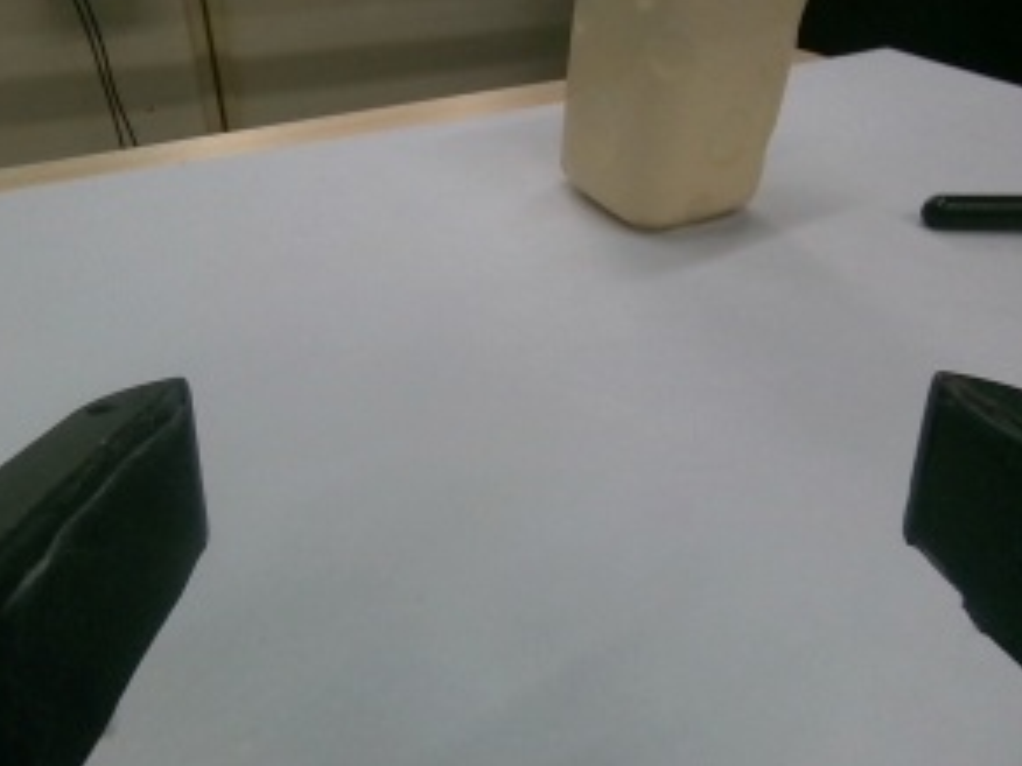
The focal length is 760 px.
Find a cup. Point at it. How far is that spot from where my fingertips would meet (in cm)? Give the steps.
Where the fingertips would meet: at (545, 407), depth ≈ 11.4 cm
Cup: at (684, 47), depth ≈ 30.5 cm
Ahead = object depth - fingertip depth = 30.5 - 11.4 = 19.1 cm
Right of the fingertips ≈ 7.2 cm
Down from the fingertips ≈ -13.3 cm
Straight-line distance = sqrt(ahead^2 + right^2 + down^2) = sqrt(19.1^2 + 7.2^2 + (-13.3)^2) = 24.4 cm
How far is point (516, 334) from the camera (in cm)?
29.3
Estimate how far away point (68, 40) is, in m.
1.26
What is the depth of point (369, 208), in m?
0.38
